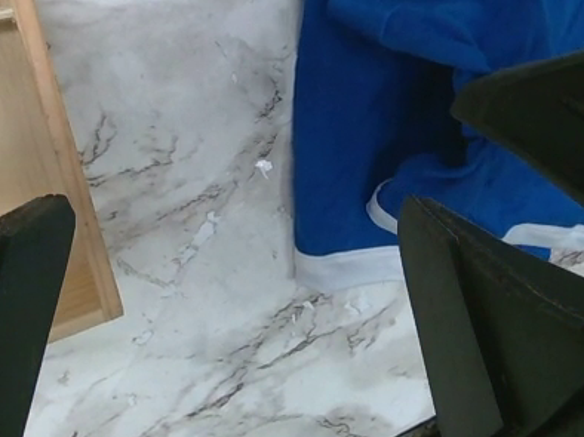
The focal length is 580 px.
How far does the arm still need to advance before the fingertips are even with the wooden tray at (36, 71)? Approximately 5.3 centimeters
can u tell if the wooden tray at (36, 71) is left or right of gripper Left
